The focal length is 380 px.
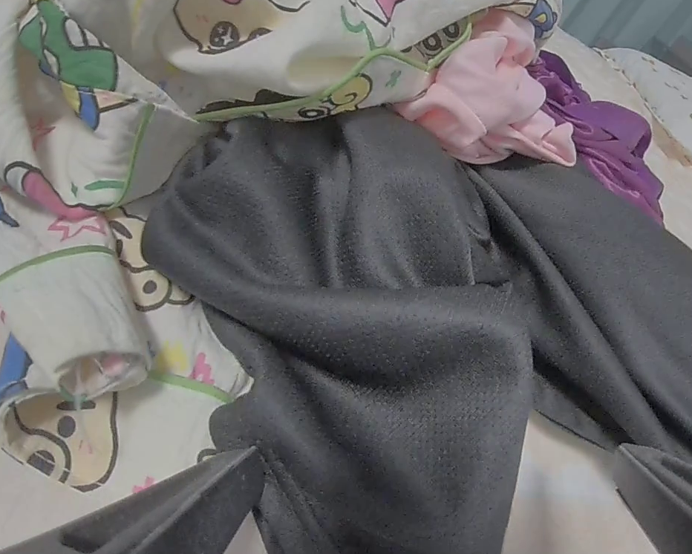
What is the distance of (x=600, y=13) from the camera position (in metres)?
1.061

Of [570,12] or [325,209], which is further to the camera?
[570,12]

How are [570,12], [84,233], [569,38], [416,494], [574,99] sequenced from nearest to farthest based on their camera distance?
[416,494] → [84,233] → [574,99] → [569,38] → [570,12]

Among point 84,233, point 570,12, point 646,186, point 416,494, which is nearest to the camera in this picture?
point 416,494

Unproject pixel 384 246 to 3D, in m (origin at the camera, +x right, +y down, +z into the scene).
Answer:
(0.012, -0.009, 0.120)

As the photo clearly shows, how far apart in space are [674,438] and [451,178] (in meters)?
0.125

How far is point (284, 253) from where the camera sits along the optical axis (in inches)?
4.57

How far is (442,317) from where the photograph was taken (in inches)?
3.55

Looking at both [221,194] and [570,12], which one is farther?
[570,12]

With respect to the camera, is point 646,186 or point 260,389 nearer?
point 260,389

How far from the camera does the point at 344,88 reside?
0.122 meters

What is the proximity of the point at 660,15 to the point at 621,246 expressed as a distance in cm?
168.4

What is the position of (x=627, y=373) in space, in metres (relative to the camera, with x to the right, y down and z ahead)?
(0.095, 0.035, 0.108)

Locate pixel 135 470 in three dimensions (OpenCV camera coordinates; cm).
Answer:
(-5.7, 5.0, 9.3)

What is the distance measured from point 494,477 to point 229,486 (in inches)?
2.51

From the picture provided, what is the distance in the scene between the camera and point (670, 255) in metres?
0.119

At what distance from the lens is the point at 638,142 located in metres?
0.227

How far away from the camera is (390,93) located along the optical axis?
0.137 m

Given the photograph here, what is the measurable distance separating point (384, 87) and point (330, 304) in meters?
0.086

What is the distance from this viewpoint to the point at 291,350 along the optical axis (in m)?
0.104

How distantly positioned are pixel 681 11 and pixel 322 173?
1769mm

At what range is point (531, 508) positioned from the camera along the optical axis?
0.383ft

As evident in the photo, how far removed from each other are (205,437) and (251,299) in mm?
41
